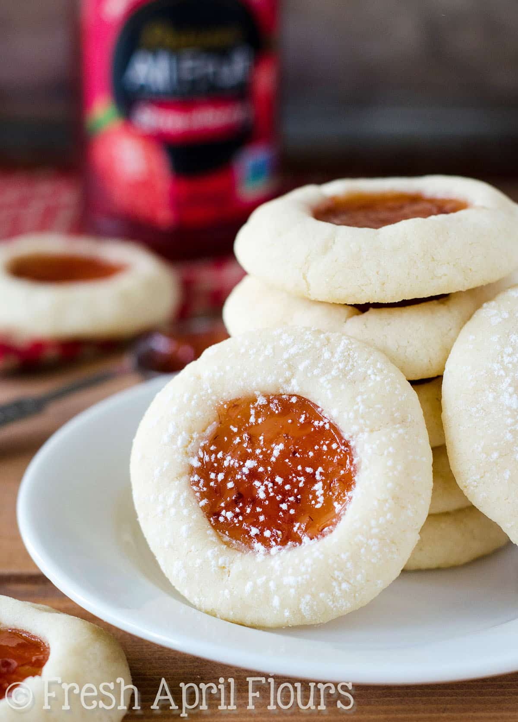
How long would a straight line from the thumbprint cookie at (282, 477) to the spot at pixel (235, 398) be, in m? No need to be exact. 0.02 meters
How long would a straight line from the spot at pixel (40, 487) to the spot at pixel (304, 479) be, in m? No need to be exact. 0.06 meters
Camera-wise, the spot at pixel (40, 487) or the spot at pixel (339, 600), which is closer? the spot at pixel (339, 600)
How far into the scene is the thumbprint cookie at (282, 477), counting from the camera, in m? No need to be exact. 0.24 meters
